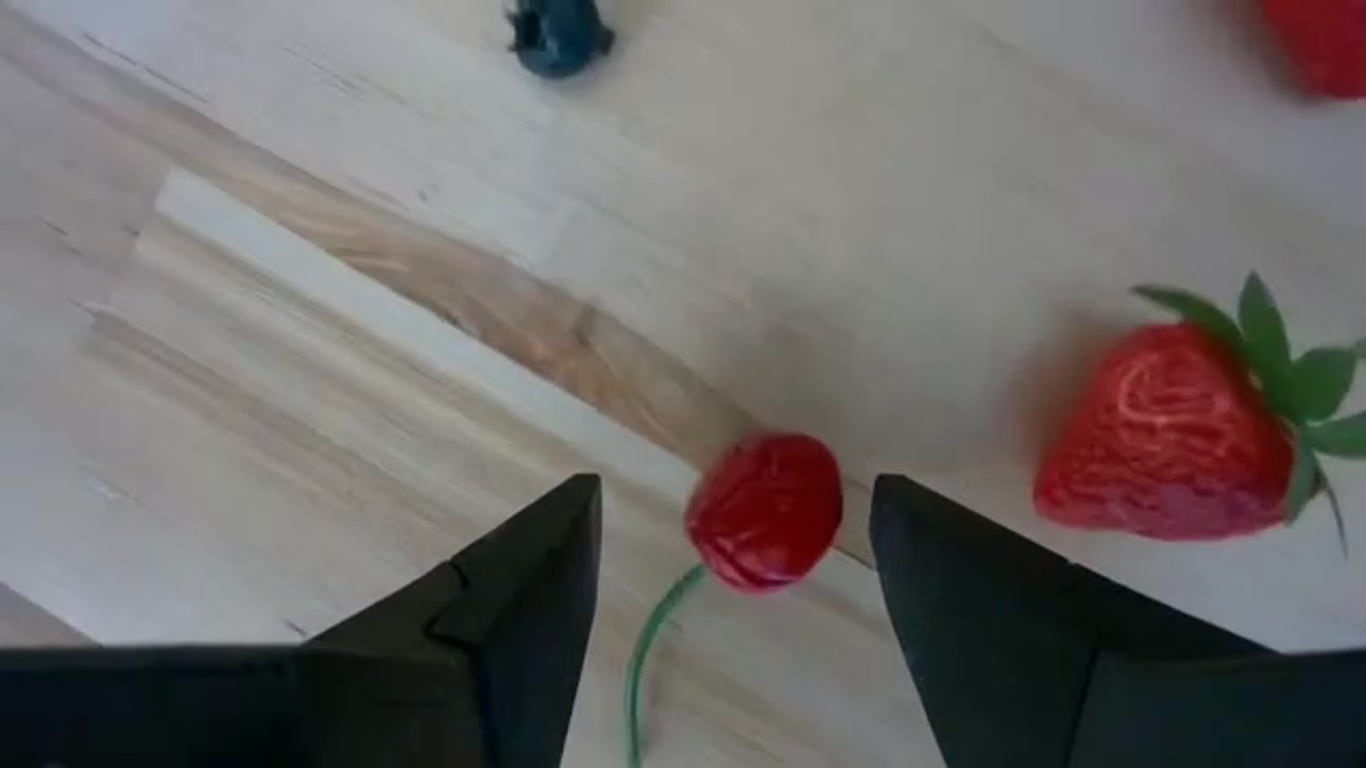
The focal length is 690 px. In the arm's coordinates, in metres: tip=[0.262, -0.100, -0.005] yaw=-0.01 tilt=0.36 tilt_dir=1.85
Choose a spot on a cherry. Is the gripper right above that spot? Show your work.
Cherry: at (767, 508)
Where the gripper would land: (752, 511)
Gap right in the picture ≈ 0.002 m
Gap up in the picture ≈ 0.002 m
Picture right, in the arm's axes = (cos(yaw), sin(yaw)) = (cos(-0.01), sin(-0.01)) = (1.000, -0.010)
Picture up, in the arm's axes = (-sin(yaw), cos(yaw)) = (0.010, 1.000)
Move = gap right × picture right + gap up × picture up = 0.002 × (1.000, -0.010) + 0.002 × (0.010, 1.000) = (0.002, 0.002) m
New position = tip + move = (0.262, -0.100) + (0.002, 0.002) = (0.264, -0.098) m
Length of the move = √(0.002² + 0.002²) = 0.003 m
Lined up (within 0.02 m)? 0.003 < 0.02, so yes
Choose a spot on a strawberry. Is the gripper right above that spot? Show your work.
Strawberry: at (1164, 434)
Where the gripper would land: (752, 511)
Gap right in the picture ≈ 0.055 m
Gap up in the picture ≈ 0.014 m
Picture right, in the arm's axes = (cos(yaw), sin(yaw)) = (cos(-0.01), sin(-0.01)) = (1.000, -0.010)
Picture up, in the arm's axes = (-sin(yaw), cos(yaw)) = (0.010, 1.000)
Move = gap right × picture right + gap up × picture up = 0.055 × (1.000, -0.010) + 0.014 × (0.010, 1.000) = (0.055, 0.013) m
New position = tip + move = (0.262, -0.100) + (0.055, 0.013) = (0.317, -0.087) m
Length of the move = √(0.055² + 0.013²) = 0.057 m
Lined up (within 0.02 m)? 0.057 ≥ 0.02, so no
